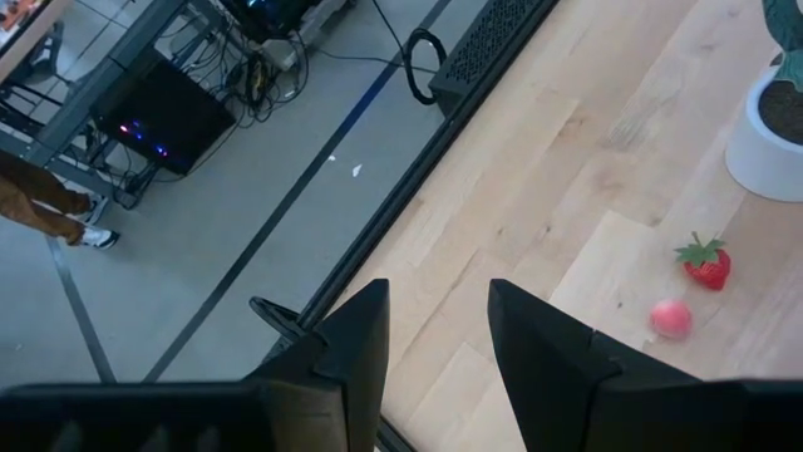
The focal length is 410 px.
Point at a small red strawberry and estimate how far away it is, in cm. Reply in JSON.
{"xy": [704, 258], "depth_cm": 33.9}
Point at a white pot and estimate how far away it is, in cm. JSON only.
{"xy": [762, 157], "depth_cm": 33.2}
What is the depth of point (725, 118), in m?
0.40
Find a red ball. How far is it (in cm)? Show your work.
Pixel: (670, 315)
Edge pixels: (671, 300), (671, 337)
Apparent span = 337 − 300 = 37 px
Actual span ≈ 3.0 cm
Depth = focal length × actual span / apparent span = 410 × 3.0 / 37 = 33.2 cm
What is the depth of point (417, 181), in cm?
51.8
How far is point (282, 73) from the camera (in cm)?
220.0
